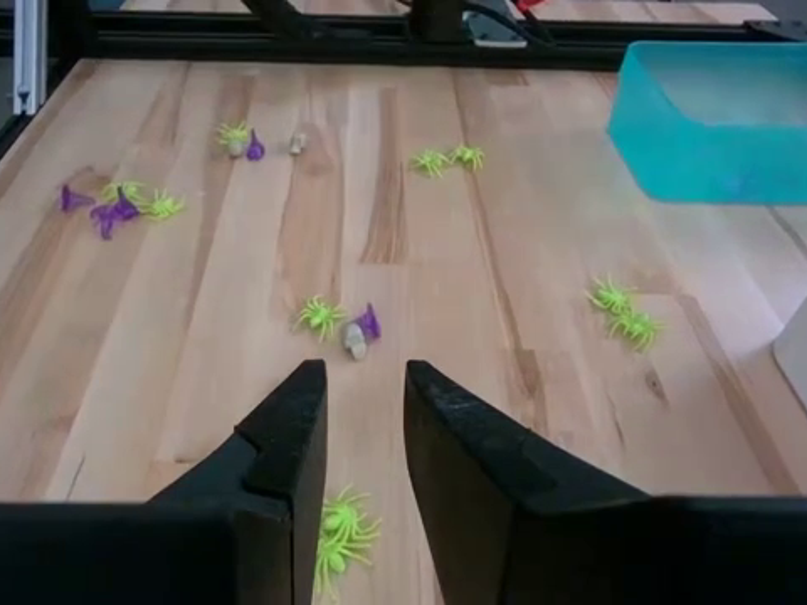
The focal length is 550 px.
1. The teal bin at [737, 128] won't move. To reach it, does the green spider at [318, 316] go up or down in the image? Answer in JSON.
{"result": "up"}
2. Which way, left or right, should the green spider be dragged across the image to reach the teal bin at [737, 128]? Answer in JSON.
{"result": "right"}
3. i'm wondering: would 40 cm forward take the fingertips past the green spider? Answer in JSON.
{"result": true}
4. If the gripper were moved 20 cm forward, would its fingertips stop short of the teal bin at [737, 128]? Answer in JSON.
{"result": true}
